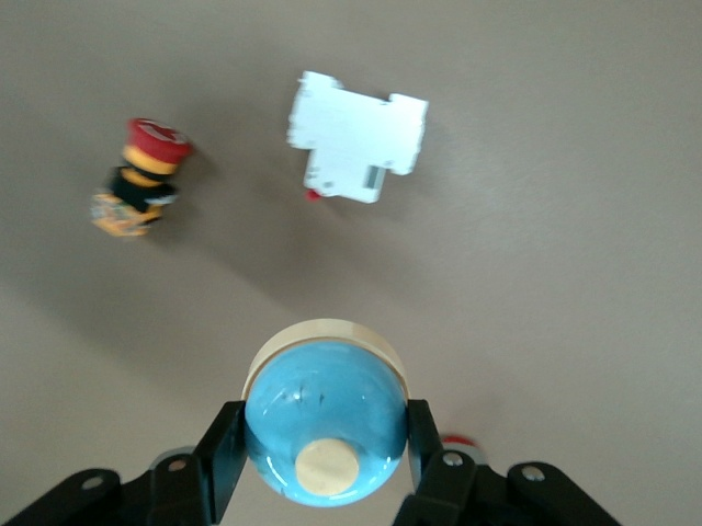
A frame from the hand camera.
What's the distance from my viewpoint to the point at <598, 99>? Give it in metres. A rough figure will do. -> 0.27 m or so.
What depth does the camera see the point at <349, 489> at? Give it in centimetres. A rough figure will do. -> Its depth is about 13 cm.
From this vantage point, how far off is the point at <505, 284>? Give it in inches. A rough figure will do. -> 12 in, roughly.
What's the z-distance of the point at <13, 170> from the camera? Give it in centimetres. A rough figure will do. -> Its depth is about 31 cm.
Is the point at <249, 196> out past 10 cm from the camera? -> Yes
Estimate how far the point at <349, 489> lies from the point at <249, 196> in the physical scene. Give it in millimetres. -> It comes to 220 mm.
